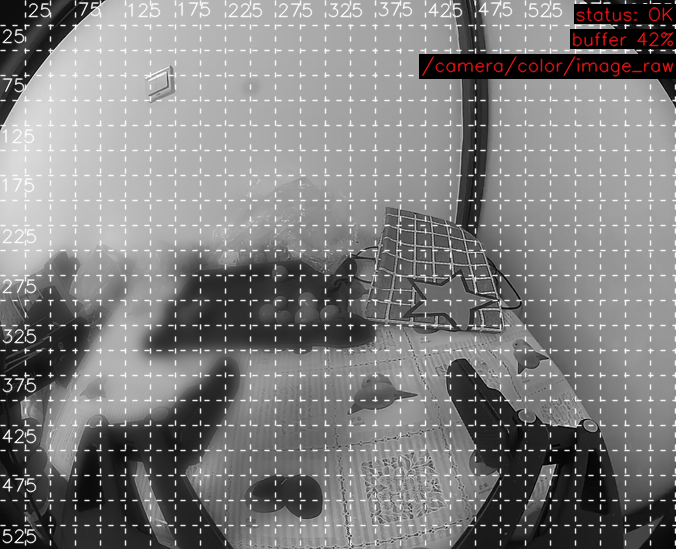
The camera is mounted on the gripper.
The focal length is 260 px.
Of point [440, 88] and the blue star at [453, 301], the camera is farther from point [440, 88].
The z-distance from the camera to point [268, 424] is 275 millimeters.
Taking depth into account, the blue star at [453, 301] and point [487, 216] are 351 millimeters apart.
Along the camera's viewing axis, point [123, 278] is 606 millimeters out.
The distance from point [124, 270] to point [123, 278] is 126 millimeters.
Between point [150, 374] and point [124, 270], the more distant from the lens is point [124, 270].
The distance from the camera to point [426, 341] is 379 millimeters.
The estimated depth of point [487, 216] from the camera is 608 millimeters.
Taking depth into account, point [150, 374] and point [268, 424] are 239 millimeters apart.
